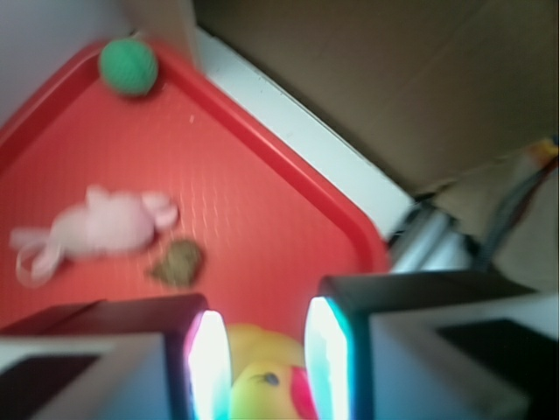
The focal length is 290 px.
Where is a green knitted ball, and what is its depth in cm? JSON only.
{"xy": [127, 60], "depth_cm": 19.0}
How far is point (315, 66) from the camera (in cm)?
20.1
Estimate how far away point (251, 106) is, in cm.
23.4
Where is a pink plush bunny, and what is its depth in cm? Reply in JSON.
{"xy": [119, 222], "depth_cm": 17.7}
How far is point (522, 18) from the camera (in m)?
0.10
